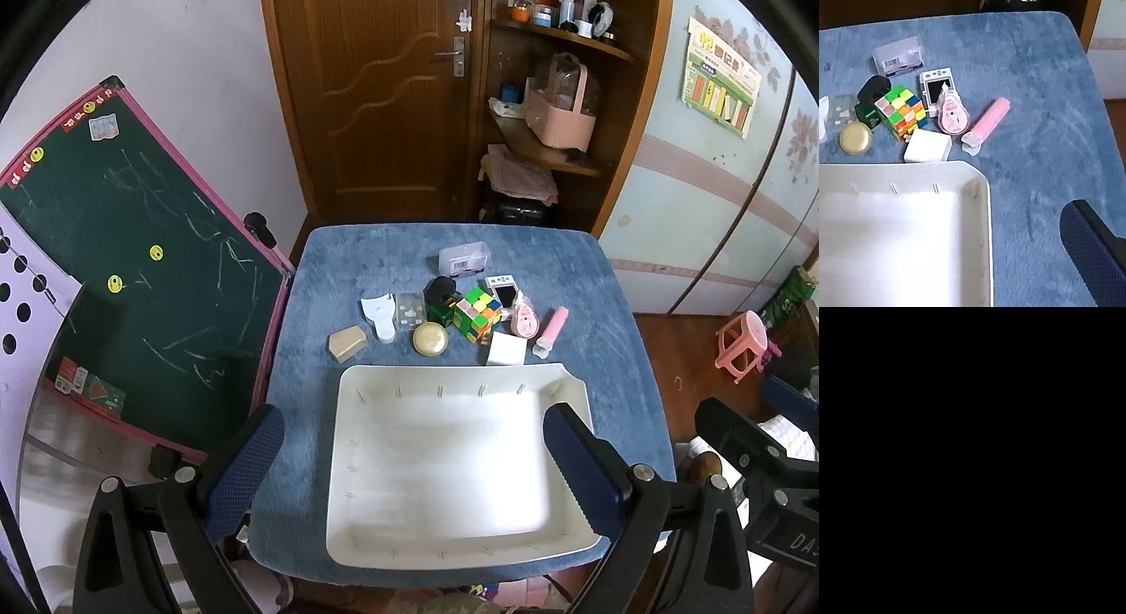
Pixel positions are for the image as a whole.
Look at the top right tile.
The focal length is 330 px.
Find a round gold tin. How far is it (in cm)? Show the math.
Position in the image: (855, 139)
Endpoints: (843, 151), (867, 126)
Span in pixels = √((867 − 843)² + (151 − 126)²) = 35 px
Real span ≈ 5.5 cm
Distance from the camera = focal length × real span / span in pixels = 330 × 5.5 / 35 = 51.9 cm
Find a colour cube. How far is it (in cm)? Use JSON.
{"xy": [901, 112], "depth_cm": 47.8}
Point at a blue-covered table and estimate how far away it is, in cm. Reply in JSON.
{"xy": [1053, 212], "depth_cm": 40.7}
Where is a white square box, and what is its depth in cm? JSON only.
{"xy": [927, 149], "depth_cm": 46.3}
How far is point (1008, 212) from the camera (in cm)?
41.9
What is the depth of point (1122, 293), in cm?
6.6
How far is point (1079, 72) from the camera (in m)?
0.535
